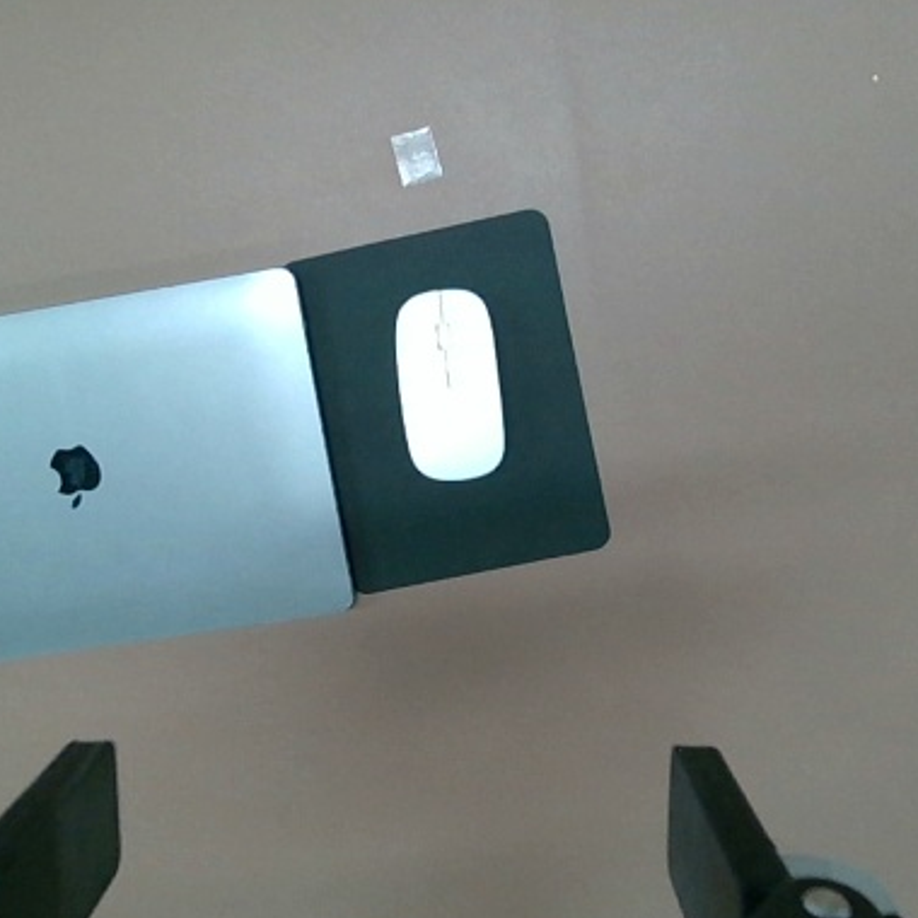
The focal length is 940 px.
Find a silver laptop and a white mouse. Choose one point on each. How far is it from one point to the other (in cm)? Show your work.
Silver laptop: at (85, 474), depth ≈ 56.0 cm
White mouse: at (443, 337), depth ≈ 55.2 cm
Gap across the image ≈ 23.0 cm
Depth gap = 56.0 − 55.2 = 0.8 cm
Total distance = √(gap across the image² + depth gap²) = √(23.0² + 0.8²) = 23.0 cm
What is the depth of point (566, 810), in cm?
58.9
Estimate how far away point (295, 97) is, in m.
0.54
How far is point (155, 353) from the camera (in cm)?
55.1
